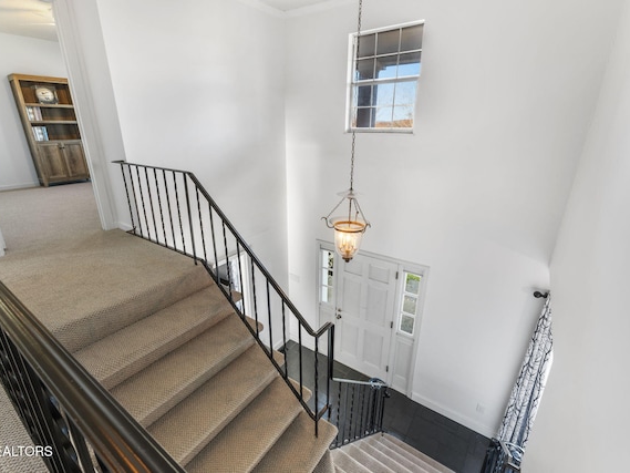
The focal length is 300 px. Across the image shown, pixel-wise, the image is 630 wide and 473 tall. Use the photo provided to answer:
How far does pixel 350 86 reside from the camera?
13.8 ft

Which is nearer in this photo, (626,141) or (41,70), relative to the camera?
(626,141)

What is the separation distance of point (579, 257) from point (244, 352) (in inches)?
104

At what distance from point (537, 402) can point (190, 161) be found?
4.93m

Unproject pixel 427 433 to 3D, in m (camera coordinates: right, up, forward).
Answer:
(1.56, -2.74, 4.24)

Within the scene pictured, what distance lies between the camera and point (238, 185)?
14.0 feet

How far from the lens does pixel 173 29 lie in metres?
3.13

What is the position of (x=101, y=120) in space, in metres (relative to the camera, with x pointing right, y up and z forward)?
(-2.22, 1.21, 3.07)

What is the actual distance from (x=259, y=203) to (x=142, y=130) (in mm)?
1929

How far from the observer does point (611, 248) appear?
1.60 meters

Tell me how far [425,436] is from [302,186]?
13.2ft

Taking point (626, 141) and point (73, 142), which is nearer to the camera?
point (626, 141)

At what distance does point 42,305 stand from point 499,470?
450 cm

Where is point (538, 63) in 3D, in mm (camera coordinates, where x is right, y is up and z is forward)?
(2202, 1707, 3046)

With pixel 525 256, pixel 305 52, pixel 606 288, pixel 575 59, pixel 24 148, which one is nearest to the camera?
pixel 606 288

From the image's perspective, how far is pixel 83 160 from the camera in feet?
19.1

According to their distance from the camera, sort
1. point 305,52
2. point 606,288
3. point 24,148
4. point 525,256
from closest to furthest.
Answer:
point 606,288 → point 525,256 → point 305,52 → point 24,148

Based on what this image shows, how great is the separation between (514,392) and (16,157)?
8.48m

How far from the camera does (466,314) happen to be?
13.2 feet

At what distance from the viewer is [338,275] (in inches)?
199

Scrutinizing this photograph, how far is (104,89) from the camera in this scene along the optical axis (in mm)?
2912

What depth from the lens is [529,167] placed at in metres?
3.29

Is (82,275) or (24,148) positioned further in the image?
(24,148)
